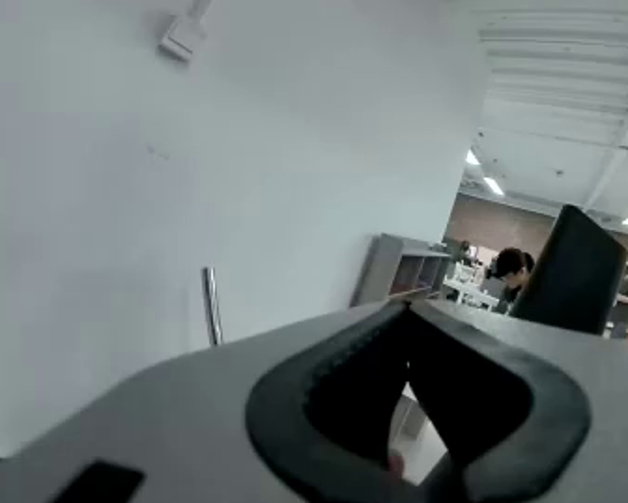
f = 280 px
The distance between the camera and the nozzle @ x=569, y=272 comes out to 157 millimetres.
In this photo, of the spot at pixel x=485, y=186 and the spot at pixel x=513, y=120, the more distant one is the spot at pixel x=485, y=186.
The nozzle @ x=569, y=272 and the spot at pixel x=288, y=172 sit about 868 millimetres from each other.
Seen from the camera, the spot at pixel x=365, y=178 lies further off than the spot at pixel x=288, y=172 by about 263 millimetres.
